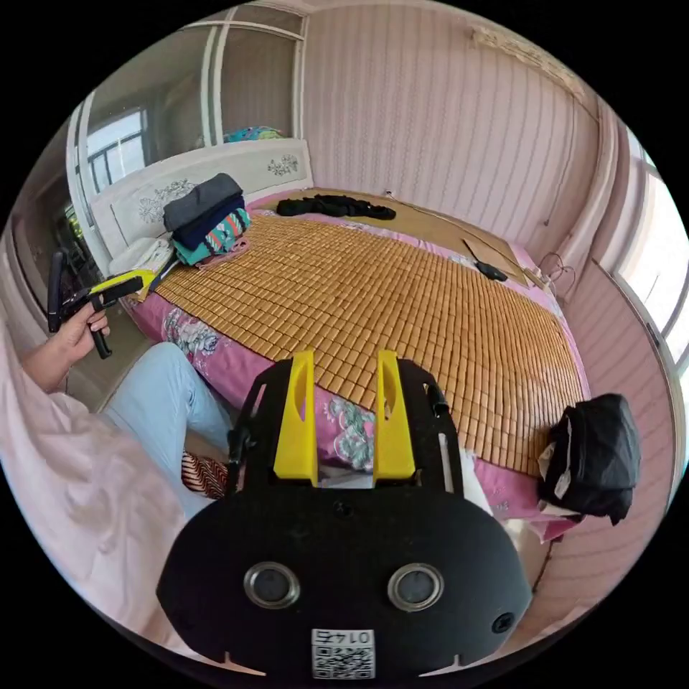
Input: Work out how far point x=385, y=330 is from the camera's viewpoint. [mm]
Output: Around 506 mm
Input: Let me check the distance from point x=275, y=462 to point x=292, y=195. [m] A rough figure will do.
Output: Around 1.86 m
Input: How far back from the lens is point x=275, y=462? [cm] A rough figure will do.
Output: Around 6 cm
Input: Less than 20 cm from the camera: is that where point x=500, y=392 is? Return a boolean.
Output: False
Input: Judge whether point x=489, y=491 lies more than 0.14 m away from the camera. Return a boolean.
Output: True
